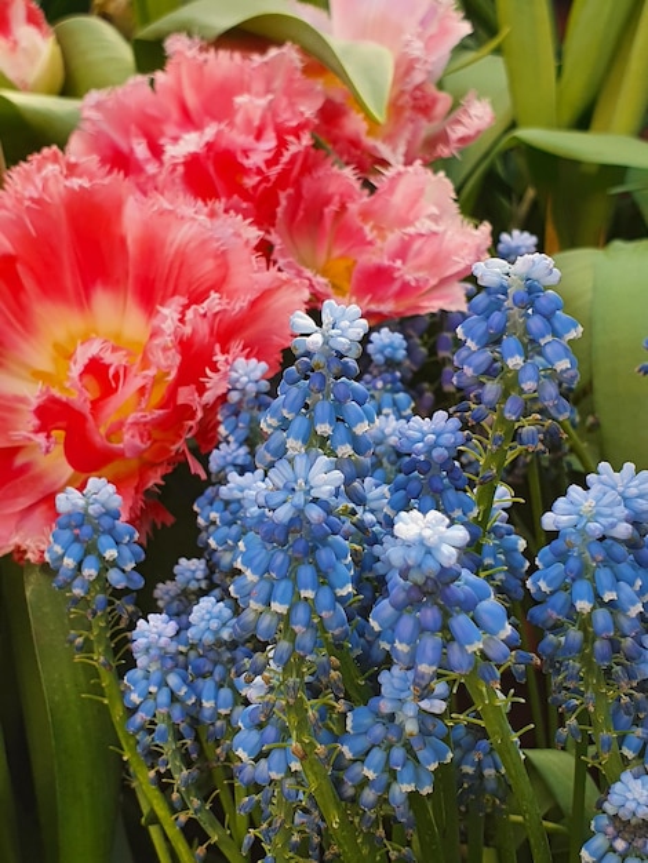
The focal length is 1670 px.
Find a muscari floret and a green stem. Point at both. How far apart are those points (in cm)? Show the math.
Muscari floret: pixel (517, 345), depth ≈ 35.1 cm
Green stem: pixel (323, 783), depth ≈ 36.0 cm
Gap across the image ≈ 10.2 cm
Depth gap = 36.0 − 35.1 = 0.9 cm
Straight-line distance = √(gap across the image² + depth gap²) = √(10.2² + 0.9²) = 10.2 cm
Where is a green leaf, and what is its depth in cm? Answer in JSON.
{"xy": [93, 54], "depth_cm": 61.5}
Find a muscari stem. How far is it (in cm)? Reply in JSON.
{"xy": [492, 466], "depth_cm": 36.6}
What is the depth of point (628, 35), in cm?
67.0
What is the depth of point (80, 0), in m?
0.739
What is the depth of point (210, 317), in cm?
47.2
